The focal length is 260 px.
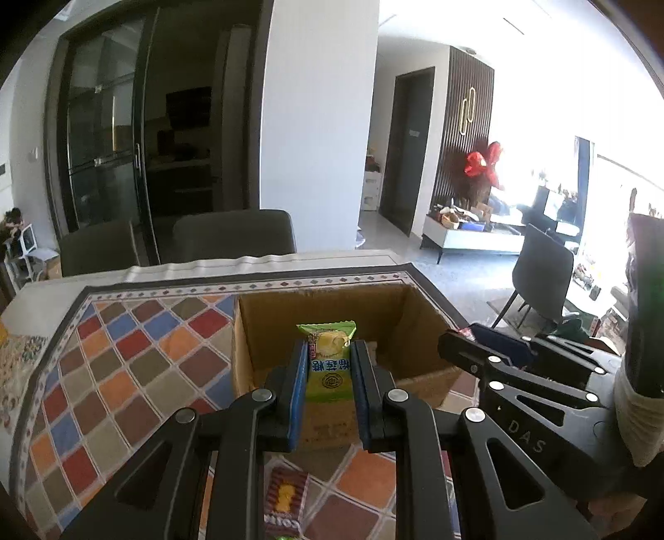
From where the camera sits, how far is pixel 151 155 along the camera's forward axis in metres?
2.457

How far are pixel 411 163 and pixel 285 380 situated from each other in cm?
332.2

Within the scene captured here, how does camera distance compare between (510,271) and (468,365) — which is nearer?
(468,365)

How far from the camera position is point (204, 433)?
6.1cm

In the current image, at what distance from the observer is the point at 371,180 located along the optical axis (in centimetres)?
338.0

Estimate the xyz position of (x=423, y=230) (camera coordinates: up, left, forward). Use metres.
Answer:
(0.542, -0.996, 2.512)

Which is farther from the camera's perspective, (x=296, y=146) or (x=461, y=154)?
(x=461, y=154)

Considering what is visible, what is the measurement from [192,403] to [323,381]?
300mm

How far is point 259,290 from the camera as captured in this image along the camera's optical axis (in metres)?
0.555

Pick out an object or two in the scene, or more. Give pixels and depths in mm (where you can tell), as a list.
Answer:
- open cardboard box (419, 315): 321 mm
- green snack packet (328, 362): 114 mm
- brown snack packet (286, 502)

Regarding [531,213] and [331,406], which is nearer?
[331,406]

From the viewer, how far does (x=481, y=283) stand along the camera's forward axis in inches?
83.70

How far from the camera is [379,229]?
3.012m

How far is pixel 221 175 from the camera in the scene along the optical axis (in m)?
1.379

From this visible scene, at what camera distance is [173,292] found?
0.517 meters

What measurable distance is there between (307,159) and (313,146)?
75mm

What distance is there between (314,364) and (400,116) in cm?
363.7

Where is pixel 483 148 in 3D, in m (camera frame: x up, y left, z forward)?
(1.445, -1.665, 2.106)
